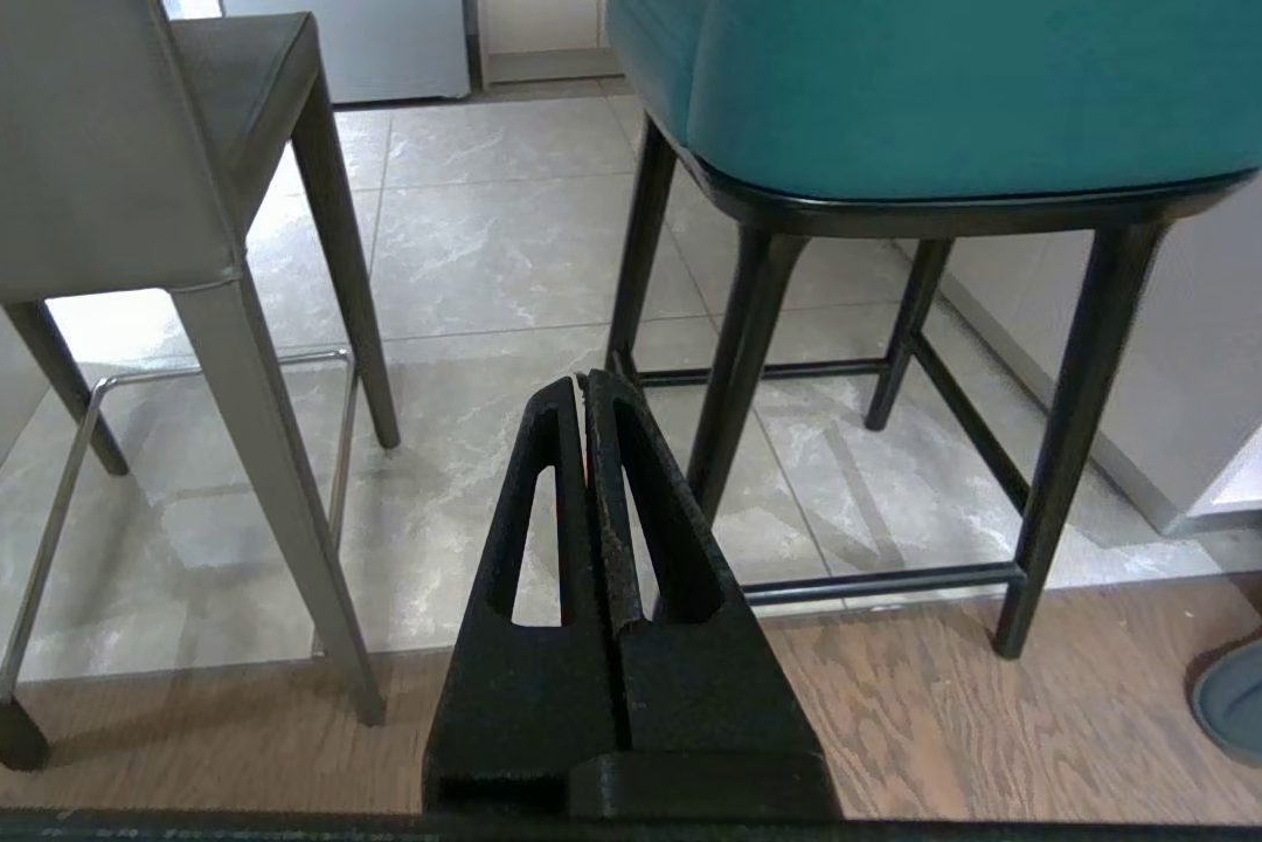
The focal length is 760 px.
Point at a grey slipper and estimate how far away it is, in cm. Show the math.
Location: (1229, 694)
Edges: (1229, 651), (1229, 754)
Size in pixels = 754 − 651 = 103 px
Real size ≈ 9.6 cm
Distance from the camera = focal length × real size / size in pixels = 760 × 9.6 / 103 = 70.8 cm
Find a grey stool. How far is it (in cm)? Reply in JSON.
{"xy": [30, 144], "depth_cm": 36.0}
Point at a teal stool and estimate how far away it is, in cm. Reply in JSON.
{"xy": [934, 121], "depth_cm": 38.8}
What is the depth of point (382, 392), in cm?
99.1
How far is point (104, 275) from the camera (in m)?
0.413
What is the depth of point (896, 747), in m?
0.726
